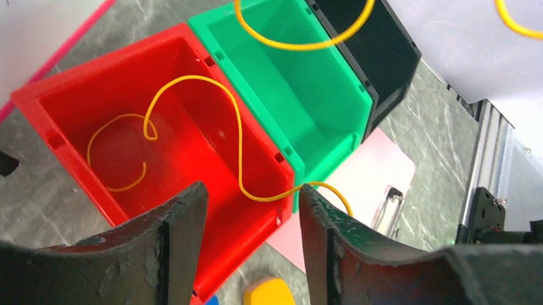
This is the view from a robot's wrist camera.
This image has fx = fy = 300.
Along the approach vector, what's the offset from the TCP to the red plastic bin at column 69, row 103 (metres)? 0.061 m.
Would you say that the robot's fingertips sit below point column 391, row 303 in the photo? No.
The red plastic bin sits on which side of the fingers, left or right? The answer is left.
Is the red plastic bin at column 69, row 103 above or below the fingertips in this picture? In the picture, the red plastic bin at column 69, row 103 is above the fingertips.
